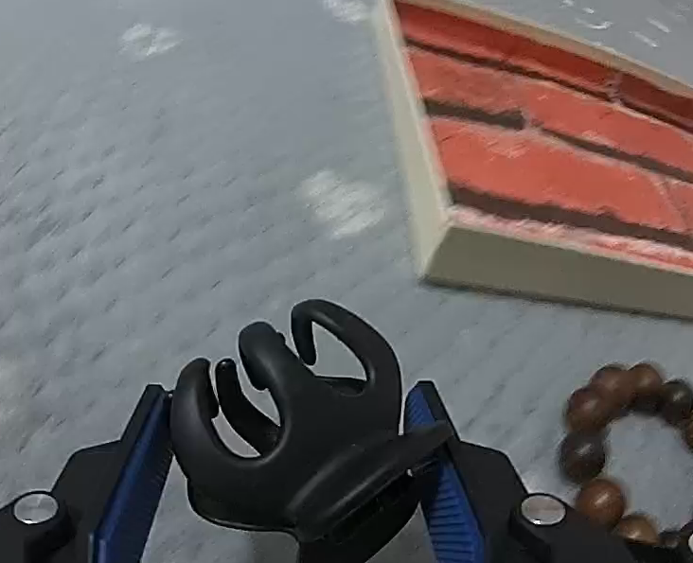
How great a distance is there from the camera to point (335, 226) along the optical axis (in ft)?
0.809

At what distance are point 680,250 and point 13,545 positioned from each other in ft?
1.163

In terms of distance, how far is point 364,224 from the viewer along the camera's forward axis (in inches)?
9.96

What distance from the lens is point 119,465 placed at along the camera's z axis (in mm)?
83

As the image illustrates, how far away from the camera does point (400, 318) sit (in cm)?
22.5

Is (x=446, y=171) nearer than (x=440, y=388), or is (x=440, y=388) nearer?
(x=440, y=388)

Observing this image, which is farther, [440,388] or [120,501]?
[440,388]

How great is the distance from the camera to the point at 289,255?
0.228m

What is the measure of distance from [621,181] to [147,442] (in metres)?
0.336

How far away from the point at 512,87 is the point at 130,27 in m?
0.253

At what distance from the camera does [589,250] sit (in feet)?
0.750

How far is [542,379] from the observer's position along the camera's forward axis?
0.224 m

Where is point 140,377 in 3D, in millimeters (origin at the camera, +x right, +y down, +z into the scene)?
(-65, 31, 177)

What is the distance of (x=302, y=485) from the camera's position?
0.086 m

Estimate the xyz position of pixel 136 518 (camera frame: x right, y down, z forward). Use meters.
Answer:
(-0.031, 0.037, 0.081)

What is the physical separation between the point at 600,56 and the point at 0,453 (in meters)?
0.464

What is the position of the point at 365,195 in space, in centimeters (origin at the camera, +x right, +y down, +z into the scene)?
(0.9, -3.9, 26.5)

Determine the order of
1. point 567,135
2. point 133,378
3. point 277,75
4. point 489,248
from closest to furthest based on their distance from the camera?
point 133,378
point 489,248
point 277,75
point 567,135

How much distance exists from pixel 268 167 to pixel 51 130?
10.2 centimetres

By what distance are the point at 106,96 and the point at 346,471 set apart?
9.54 inches

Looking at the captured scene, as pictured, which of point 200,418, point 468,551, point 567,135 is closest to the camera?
point 468,551

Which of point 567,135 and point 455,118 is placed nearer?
point 455,118

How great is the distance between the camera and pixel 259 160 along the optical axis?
261 mm
